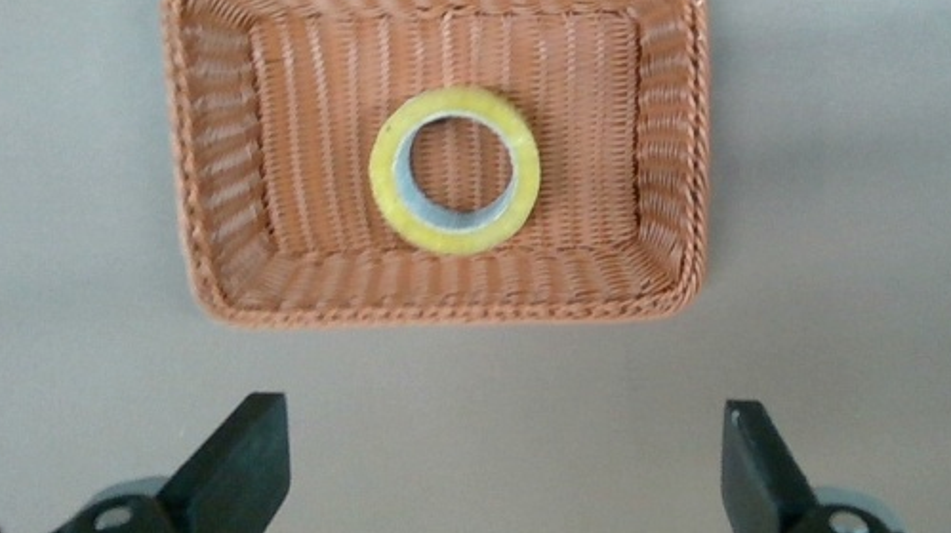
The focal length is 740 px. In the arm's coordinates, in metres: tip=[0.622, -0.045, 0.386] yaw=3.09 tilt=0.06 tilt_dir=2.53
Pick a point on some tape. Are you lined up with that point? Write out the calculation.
Tape: at (441, 229)
Where the gripper would land: (513, 192)
Gap right in the image ≈ -0.050 m
Gap up in the image ≈ -0.025 m
Image right, in the arm's axes = (cos(yaw), sin(yaw)) = (cos(3.09), sin(3.09)) = (-0.999, 0.052)
Image up, in the arm's axes = (-sin(yaw), cos(yaw)) = (-0.052, -0.999)
Move = gap right × image right + gap up × image up = -0.050 × (-0.999, 0.052) + (-0.025) × (-0.052, -0.999) = (0.051, 0.022) m
Target = tip + move = (0.622, -0.045) + (0.051, 0.022) = (0.673, -0.023) m
Distance to move = √(0.051² + 0.022²) = 0.056 m
Lined up (within 0.02 m)? 0.056 ≥ 0.02, so no
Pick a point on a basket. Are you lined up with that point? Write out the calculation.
Basket: at (296, 46)
Where the gripper would land: (513, 192)
Gap right in the image ≈ -0.149 m
Gap up in the image ≈ 0.102 m
Image right, in the arm's axes = (cos(yaw), sin(yaw)) = (cos(3.09), sin(3.09)) = (-0.999, 0.052)
Image up, in the arm's axes = (-sin(yaw), cos(yaw)) = (-0.052, -0.999)
Move = gap right × image right + gap up × image up = -0.149 × (-0.999, 0.052) + 0.102 × (-0.052, -0.999) = (0.144, -0.110) m
Target = tip + move = (0.622, -0.045) + (0.144, -0.110) = (0.766, -0.155) m
Distance to move = √(0.144² + (-0.110)²) = 0.181 m
Lined up (within 0.02 m)? 0.181 ≥ 0.02, so no
